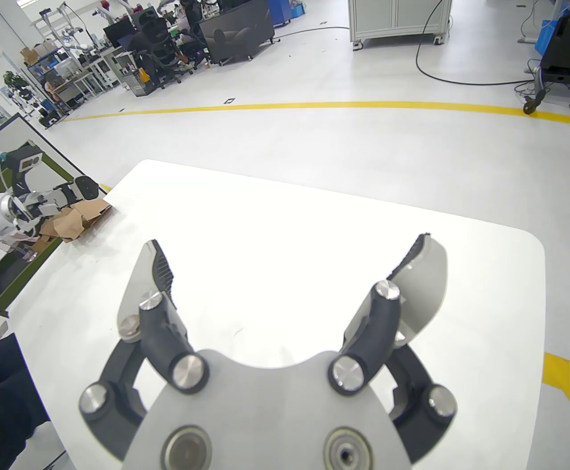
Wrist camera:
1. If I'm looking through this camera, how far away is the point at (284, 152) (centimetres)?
149.0 centimetres from the camera.
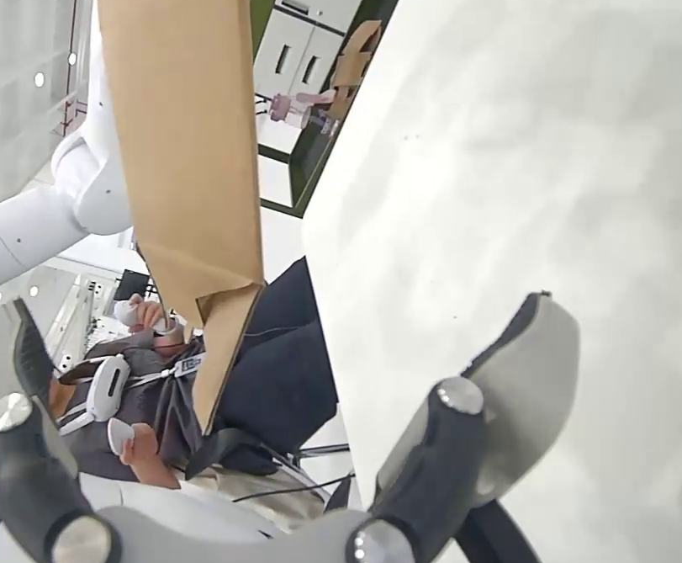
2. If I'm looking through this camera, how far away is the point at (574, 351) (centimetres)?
9.0 centimetres from the camera.
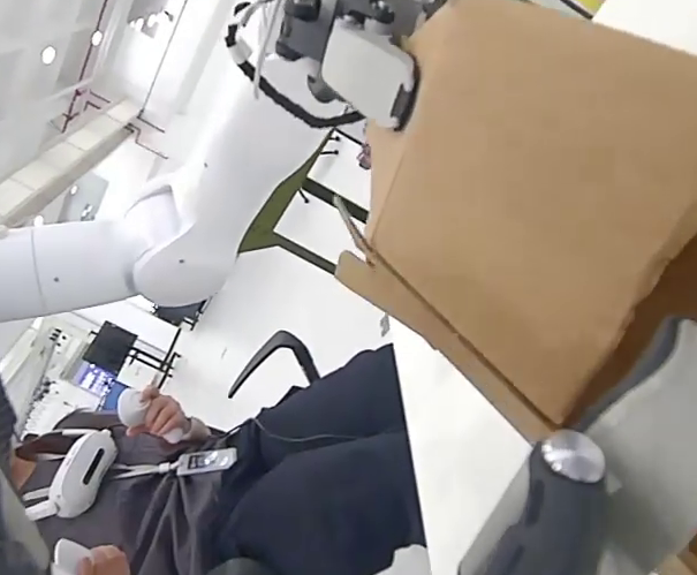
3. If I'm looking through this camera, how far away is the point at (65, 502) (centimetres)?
87.0 centimetres from the camera.
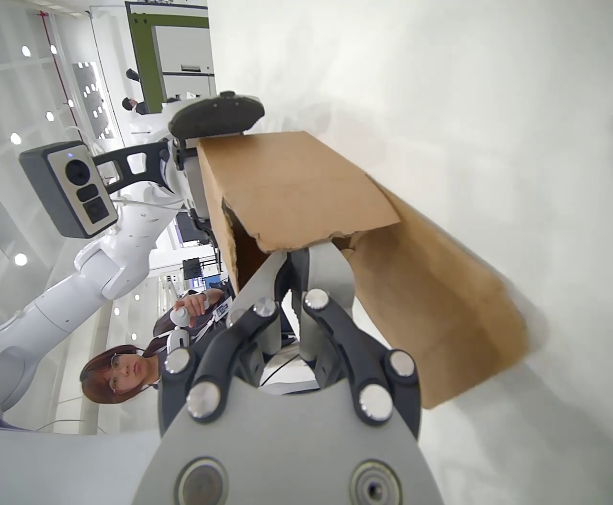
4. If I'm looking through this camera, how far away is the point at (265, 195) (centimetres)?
10.7 centimetres from the camera.
